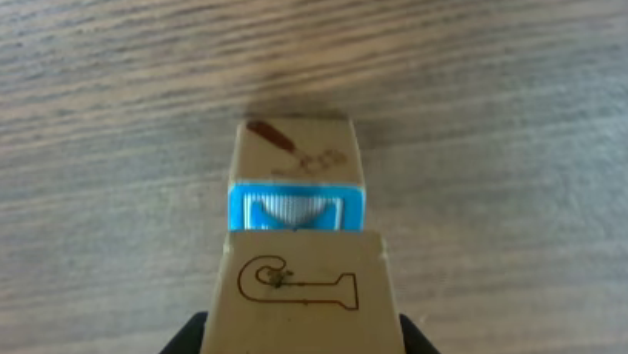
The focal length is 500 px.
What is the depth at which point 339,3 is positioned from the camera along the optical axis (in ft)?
0.374

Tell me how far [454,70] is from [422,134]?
2.0 centimetres

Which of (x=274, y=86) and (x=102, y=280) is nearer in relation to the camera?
(x=274, y=86)

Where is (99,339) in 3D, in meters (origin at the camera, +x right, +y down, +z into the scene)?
(-0.078, 0.059, 0.181)

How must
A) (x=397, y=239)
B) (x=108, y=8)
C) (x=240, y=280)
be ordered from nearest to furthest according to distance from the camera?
(x=240, y=280) < (x=108, y=8) < (x=397, y=239)

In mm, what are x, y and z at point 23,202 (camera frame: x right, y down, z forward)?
(-85, 7, 144)

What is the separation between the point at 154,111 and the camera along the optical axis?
129 mm

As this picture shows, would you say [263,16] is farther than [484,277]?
No

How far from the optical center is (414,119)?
5.20 inches

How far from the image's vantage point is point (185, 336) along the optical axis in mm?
81

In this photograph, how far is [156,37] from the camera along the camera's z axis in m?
0.117

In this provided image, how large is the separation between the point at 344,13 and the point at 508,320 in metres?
0.127

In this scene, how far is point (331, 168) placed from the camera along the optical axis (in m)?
0.112

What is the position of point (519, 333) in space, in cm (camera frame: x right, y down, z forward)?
(7.5, 5.7, 18.5)

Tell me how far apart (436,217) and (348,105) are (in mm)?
47

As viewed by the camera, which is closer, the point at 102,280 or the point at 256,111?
the point at 256,111

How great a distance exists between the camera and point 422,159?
140 mm

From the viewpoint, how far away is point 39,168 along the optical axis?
0.452 feet

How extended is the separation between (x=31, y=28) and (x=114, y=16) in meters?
0.021

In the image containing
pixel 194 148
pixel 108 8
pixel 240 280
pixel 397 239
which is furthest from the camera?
pixel 397 239

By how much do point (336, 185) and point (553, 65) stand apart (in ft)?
0.213

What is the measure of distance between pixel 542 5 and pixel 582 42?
0.015 metres

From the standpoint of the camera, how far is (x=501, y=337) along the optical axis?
186 millimetres
